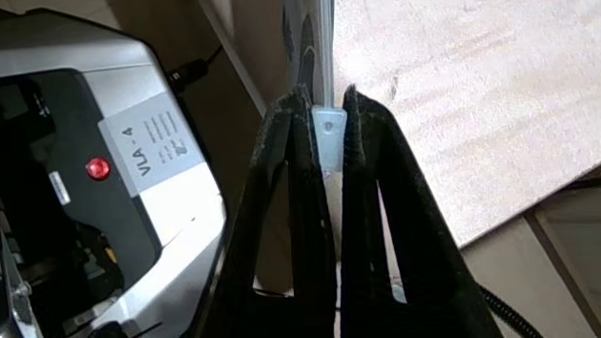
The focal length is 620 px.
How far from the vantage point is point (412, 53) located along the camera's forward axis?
0.261 metres

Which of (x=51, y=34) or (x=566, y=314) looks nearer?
(x=51, y=34)

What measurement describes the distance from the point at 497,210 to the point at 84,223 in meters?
0.606

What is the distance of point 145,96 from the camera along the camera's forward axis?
0.770m

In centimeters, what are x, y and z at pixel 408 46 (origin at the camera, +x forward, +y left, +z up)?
(26.1, -4.6, 5.2)

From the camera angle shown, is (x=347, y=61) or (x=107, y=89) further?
(x=107, y=89)

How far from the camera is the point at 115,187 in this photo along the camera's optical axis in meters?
0.757

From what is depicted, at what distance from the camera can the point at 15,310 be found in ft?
1.237

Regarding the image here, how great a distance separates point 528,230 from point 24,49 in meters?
0.850

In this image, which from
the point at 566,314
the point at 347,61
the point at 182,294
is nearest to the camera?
the point at 347,61

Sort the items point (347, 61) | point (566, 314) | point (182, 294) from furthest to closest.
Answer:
point (566, 314)
point (182, 294)
point (347, 61)

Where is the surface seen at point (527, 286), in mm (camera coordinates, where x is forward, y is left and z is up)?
(1068, -382, -198)

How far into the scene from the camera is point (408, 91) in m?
0.259

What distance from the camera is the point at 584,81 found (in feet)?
0.878

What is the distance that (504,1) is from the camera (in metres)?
0.268

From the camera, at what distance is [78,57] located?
0.767 meters

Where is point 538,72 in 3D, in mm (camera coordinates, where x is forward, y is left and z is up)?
(266, -102, 42)

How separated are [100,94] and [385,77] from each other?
58.7cm

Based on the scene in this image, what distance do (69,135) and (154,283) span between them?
213mm

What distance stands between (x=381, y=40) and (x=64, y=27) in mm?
630

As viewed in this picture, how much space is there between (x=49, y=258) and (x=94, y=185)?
111 millimetres

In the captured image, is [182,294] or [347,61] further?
[182,294]

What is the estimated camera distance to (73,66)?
76.5 cm
